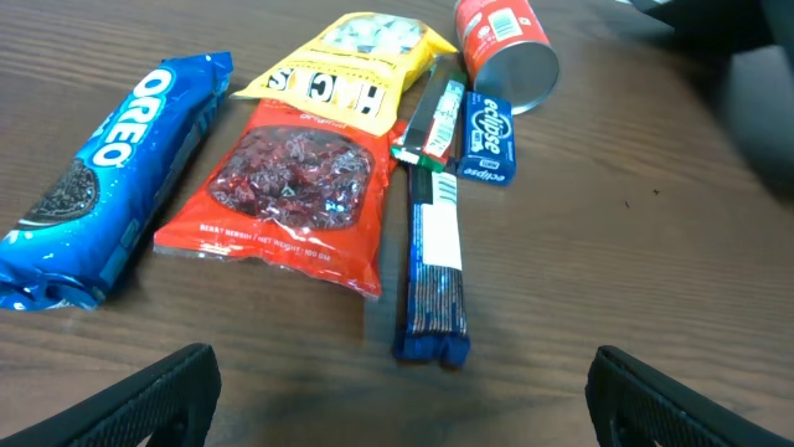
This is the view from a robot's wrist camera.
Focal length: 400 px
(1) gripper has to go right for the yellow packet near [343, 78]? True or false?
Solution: false
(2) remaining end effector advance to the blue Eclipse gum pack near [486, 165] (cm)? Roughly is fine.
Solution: 20cm along the approach axis.
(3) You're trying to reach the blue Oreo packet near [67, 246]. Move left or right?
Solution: Easy: left.
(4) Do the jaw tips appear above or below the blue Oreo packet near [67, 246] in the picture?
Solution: The jaw tips appear below the blue Oreo packet near [67, 246] in the picture.
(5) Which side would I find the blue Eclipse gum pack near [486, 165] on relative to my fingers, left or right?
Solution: From what I can see, right.
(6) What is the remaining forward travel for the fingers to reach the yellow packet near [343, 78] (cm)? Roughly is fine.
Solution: 22cm ahead.
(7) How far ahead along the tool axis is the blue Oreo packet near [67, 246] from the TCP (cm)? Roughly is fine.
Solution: 8cm in the pointing direction.
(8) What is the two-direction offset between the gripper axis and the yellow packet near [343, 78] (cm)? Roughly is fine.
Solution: Go 4cm to the left and 4cm up.
